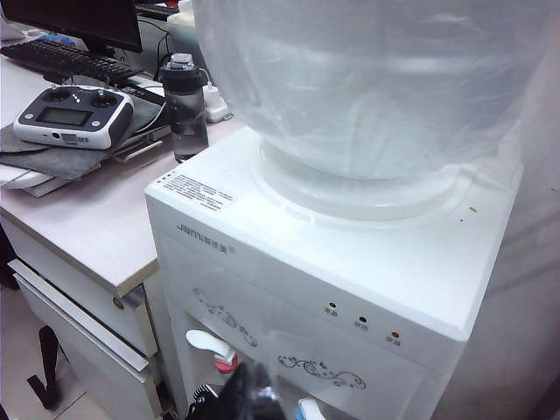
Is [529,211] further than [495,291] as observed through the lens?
No

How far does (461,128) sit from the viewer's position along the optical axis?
0.267 meters

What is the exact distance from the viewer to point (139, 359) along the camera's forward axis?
674 mm

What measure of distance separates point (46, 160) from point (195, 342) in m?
0.444

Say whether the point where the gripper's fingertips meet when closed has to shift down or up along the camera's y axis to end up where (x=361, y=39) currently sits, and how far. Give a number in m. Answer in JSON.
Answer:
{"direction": "up", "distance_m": 0.132}

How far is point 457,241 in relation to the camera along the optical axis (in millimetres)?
320

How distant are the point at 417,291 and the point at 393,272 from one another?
0.022m

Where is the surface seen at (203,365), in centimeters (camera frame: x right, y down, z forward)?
(-9.8, 18.8, 48.0)

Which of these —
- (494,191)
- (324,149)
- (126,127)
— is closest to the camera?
(324,149)

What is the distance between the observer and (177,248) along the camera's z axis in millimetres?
385

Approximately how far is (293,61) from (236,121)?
761 millimetres

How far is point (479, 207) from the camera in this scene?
0.357 metres

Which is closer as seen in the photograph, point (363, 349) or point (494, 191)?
point (363, 349)

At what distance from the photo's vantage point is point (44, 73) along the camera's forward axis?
3.280 ft

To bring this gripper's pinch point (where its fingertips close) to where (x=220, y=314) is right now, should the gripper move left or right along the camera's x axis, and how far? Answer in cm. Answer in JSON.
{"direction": "left", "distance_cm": 5.5}

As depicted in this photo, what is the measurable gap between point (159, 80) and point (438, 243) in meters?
0.923

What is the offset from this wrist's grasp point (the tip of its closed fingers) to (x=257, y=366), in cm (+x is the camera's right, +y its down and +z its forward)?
(-1.8, 12.0, 30.3)

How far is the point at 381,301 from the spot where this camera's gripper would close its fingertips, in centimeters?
19.6

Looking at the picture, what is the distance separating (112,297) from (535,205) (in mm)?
601

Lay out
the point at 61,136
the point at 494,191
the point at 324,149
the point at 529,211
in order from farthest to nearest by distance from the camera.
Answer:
the point at 61,136
the point at 529,211
the point at 494,191
the point at 324,149

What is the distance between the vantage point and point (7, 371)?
1.229 meters

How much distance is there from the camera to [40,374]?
1.226 meters

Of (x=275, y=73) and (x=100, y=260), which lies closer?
(x=275, y=73)

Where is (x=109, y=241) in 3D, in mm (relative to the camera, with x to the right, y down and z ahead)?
(-269, 51, 614)

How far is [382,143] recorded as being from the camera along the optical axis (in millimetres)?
271

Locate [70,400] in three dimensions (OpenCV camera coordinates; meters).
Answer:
(-0.618, 0.552, 1.149)

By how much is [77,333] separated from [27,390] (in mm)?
634
